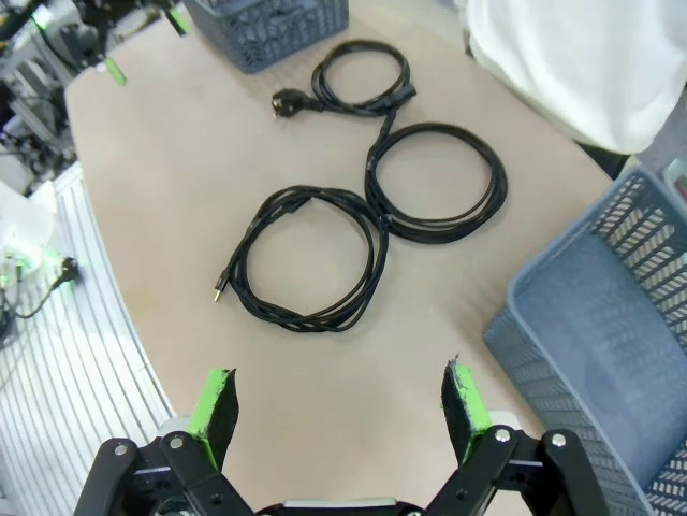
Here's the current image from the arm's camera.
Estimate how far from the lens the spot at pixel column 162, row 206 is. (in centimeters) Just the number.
46.9
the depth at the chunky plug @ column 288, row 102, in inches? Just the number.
18.7
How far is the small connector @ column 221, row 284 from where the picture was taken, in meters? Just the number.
0.404
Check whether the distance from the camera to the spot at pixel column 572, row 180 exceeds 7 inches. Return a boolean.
true
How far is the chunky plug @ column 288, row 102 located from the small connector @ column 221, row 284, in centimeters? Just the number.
25.1
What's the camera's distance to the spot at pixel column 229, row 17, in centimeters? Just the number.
43.3
